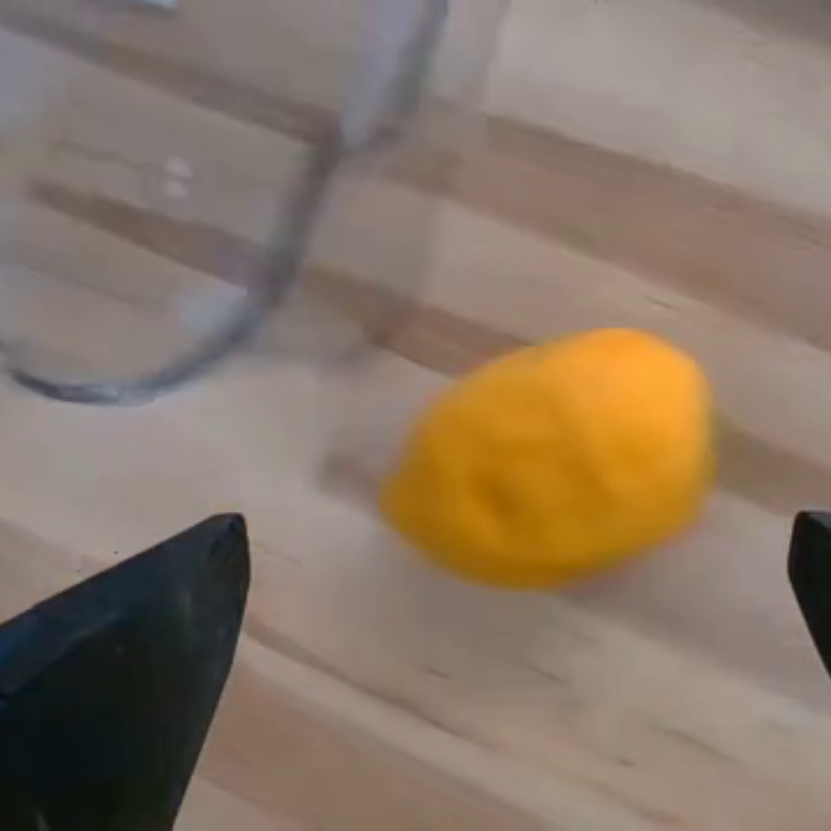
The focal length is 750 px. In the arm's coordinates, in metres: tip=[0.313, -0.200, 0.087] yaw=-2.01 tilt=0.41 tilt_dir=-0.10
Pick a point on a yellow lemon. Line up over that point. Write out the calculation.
Yellow lemon: at (550, 476)
Spot straight below the gripper: (547, 514)
Error right in the image ≈ 0.001 m
Error up in the image ≈ 0.008 m
Image right, in the arm's axes = (cos(yaw), sin(yaw)) = (cos(-2.01), sin(-2.01)) = (-0.425, -0.905)
Image up, in the arm's axes = (-sin(yaw), cos(yaw)) = (0.905, -0.425)
Move = error right × image right + error up × image up = 0.001 × (-0.425, -0.905) + 0.008 × (0.905, -0.425) = (0.007, -0.004) m
Target = tip + move = (0.313, -0.200) + (0.007, -0.004) = (0.320, -0.204) m
Length of the move = √(0.007² + (-0.004)²) = 0.008 m
Lined up already (within 0.02 m)? 0.008 < 0.02, so yes
